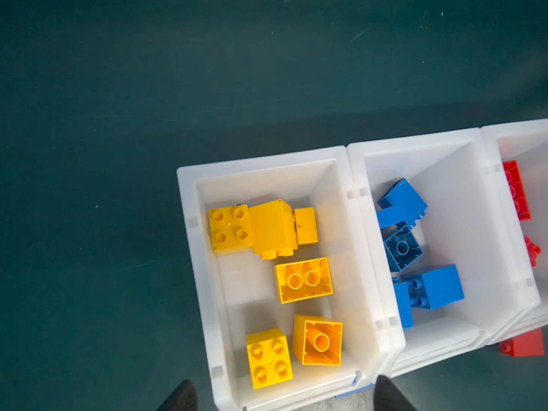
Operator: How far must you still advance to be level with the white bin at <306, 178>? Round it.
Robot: 6 inches along the approach axis.
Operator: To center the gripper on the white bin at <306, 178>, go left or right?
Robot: From what I can see, right.
